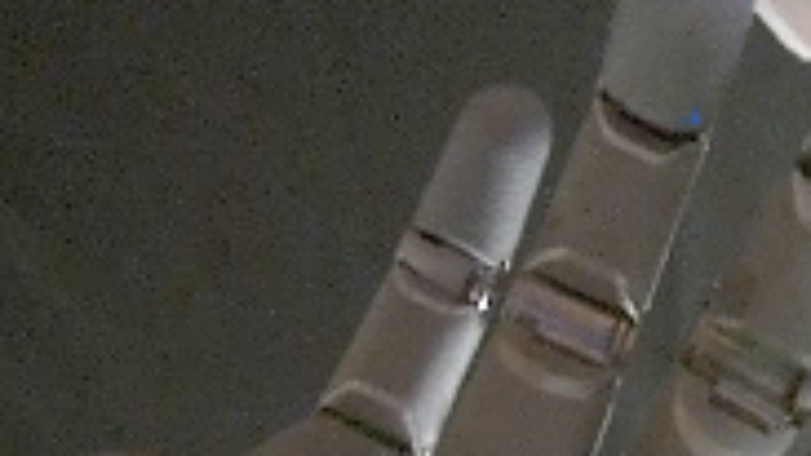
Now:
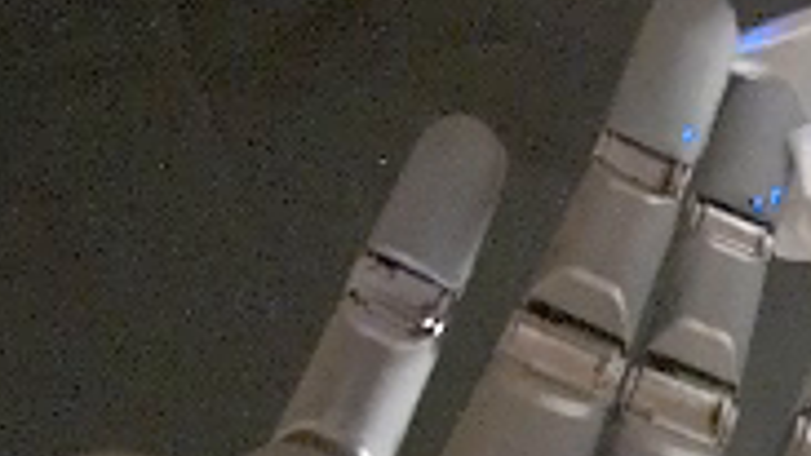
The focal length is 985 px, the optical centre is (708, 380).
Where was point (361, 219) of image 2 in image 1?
out of view
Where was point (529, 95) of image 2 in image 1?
out of view
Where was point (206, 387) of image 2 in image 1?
out of view
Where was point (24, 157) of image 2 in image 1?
out of view
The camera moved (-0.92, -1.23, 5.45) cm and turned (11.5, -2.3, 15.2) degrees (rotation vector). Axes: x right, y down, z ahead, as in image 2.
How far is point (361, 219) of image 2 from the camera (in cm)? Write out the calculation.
In image 1: out of view, so can't triangulate
Depth ~ 47.2 cm
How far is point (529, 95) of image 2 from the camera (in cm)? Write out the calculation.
In image 1: out of view, so can't triangulate
Depth ~ 44.9 cm
